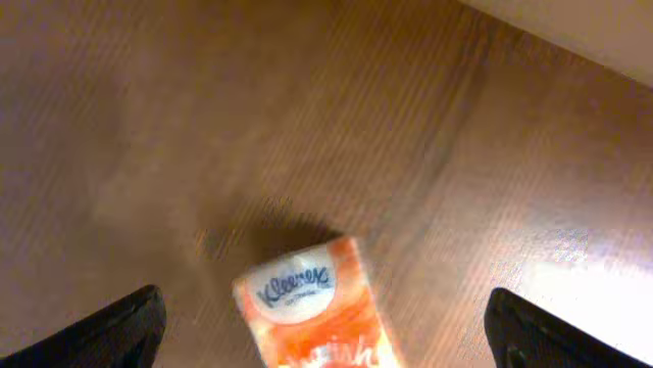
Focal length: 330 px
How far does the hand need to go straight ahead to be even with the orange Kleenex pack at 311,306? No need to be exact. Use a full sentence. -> In the gripper's forward direction, the gap from the tips to the orange Kleenex pack at 311,306 measures 2 in.
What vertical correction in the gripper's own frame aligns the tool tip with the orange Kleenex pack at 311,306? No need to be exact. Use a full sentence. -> For the arm to point straight at the orange Kleenex pack at 311,306, its up/down shift in the tool frame is 2 in down.
